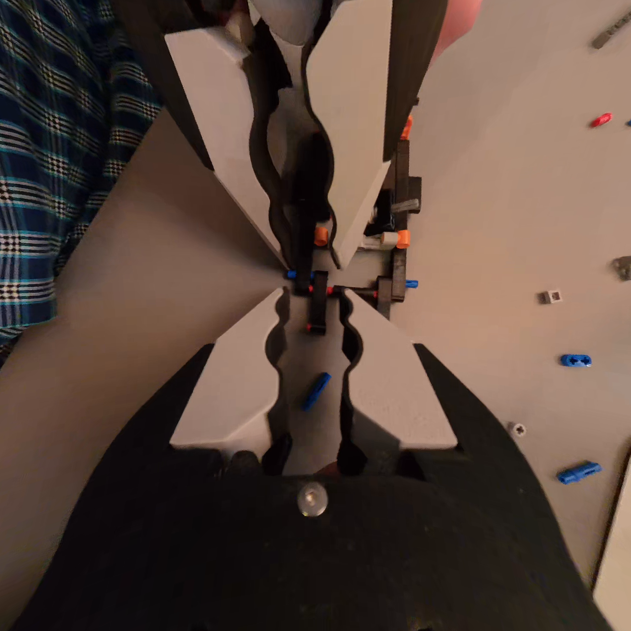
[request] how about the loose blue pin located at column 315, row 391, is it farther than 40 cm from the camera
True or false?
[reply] False.
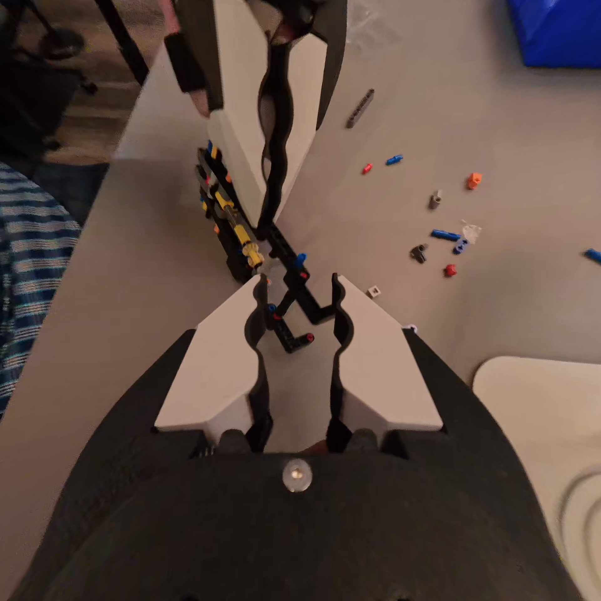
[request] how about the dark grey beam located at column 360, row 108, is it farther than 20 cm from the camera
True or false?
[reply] True.
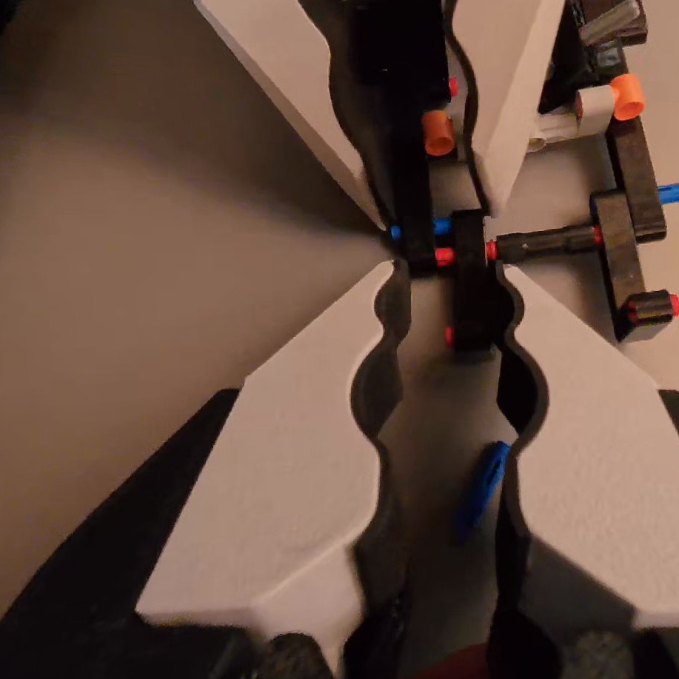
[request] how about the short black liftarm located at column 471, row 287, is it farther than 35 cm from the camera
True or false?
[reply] False.
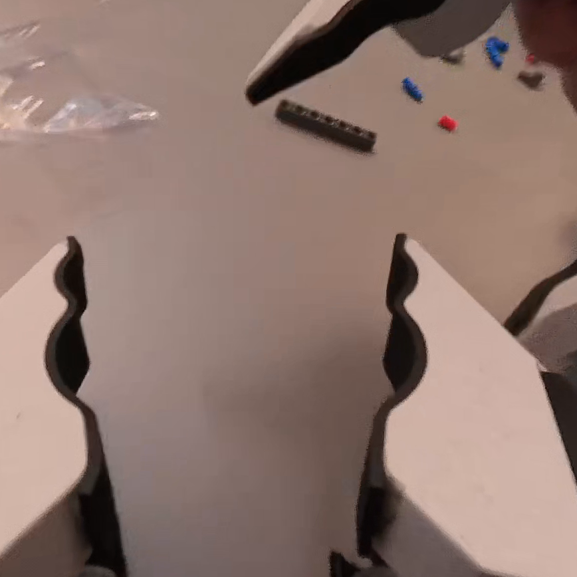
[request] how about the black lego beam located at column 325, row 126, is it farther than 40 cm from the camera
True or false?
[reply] False.
